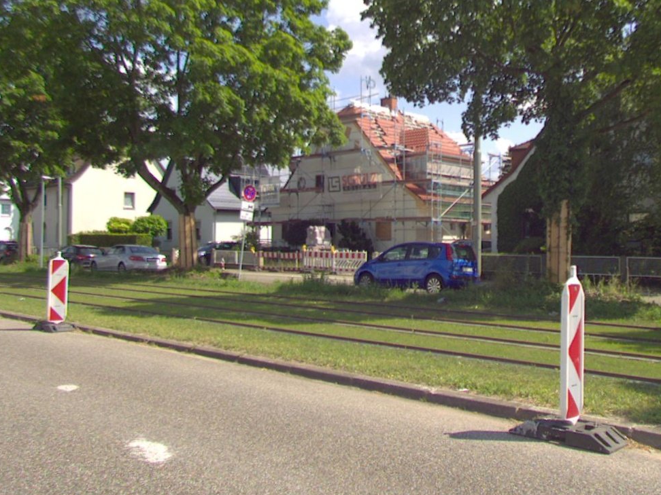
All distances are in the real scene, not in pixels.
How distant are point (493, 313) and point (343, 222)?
24956 mm

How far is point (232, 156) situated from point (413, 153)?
1357 cm

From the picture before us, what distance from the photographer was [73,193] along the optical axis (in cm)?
6292

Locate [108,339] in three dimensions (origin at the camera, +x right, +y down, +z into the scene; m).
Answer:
(-3.40, 1.38, 10.99)

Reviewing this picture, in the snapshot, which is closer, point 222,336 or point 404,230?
point 222,336

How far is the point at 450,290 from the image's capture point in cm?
1858

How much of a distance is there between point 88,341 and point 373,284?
9762 millimetres

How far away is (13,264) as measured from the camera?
40481 mm

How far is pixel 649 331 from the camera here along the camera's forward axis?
1113 cm

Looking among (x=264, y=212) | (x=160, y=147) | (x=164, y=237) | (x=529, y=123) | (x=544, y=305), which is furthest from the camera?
(x=164, y=237)

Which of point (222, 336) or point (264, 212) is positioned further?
point (264, 212)

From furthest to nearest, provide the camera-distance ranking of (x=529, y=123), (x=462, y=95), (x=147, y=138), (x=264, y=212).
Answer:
(x=264, y=212) > (x=147, y=138) > (x=529, y=123) > (x=462, y=95)

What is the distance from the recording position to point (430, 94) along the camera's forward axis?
19.0 metres

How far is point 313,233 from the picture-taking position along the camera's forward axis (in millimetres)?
37031

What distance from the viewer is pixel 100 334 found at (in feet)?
36.9

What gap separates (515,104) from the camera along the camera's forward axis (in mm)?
20786

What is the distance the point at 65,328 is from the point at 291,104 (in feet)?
51.5

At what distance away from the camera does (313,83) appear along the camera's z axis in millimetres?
27765

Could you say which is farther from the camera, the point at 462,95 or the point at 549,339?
the point at 462,95

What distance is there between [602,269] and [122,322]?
17171mm

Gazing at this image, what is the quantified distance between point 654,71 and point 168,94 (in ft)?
76.7

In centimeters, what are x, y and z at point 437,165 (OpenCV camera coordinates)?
(569, -425, 3543)

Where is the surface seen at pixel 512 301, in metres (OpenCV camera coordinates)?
(4.09, 1.18, 14.97)
